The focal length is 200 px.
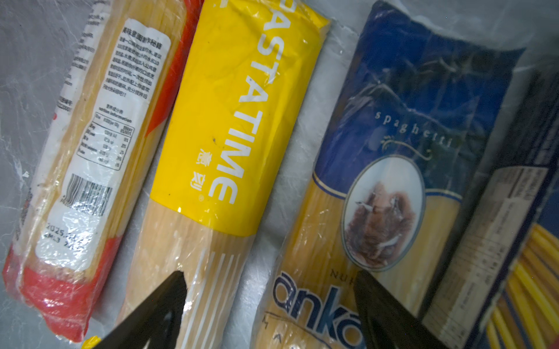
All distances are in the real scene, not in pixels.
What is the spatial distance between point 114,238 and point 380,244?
178 mm

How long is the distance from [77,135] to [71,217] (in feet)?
0.172

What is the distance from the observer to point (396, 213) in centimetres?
9.9

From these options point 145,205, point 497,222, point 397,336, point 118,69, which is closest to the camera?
point 397,336

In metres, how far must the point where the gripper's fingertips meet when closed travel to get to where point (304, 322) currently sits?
0.030

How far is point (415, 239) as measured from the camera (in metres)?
0.098

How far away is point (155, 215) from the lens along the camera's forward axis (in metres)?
0.122

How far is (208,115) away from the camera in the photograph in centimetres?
11.8

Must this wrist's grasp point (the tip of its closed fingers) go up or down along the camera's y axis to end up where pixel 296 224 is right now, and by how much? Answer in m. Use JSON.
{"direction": "up", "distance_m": 0.020}

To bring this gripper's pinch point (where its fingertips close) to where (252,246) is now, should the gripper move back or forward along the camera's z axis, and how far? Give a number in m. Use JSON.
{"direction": "forward", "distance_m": 0.046}

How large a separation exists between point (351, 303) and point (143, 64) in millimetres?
185

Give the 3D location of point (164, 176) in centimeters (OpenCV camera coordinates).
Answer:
(-6.7, 0.4, 12.2)

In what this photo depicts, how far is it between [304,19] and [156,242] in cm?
15.7

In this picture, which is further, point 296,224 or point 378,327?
point 296,224

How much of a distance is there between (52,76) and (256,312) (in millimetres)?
265

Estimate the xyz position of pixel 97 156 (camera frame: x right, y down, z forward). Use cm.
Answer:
(-11.7, -0.8, 13.1)

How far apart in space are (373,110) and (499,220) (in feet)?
0.253

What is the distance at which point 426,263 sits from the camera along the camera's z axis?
0.325 ft

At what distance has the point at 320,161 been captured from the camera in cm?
11.1

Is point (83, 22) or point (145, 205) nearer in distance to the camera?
point (145, 205)

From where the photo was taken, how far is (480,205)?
0.108m

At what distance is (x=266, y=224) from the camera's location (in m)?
0.139

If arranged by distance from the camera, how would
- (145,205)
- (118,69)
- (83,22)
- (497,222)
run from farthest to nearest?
(83,22) → (145,205) → (118,69) → (497,222)

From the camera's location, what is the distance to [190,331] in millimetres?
109

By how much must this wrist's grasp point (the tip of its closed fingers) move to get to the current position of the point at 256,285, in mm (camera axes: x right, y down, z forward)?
(-11, 26, 44)

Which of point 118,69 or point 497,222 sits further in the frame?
point 118,69

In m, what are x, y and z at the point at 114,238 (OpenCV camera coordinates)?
(-0.117, 0.048, 0.145)
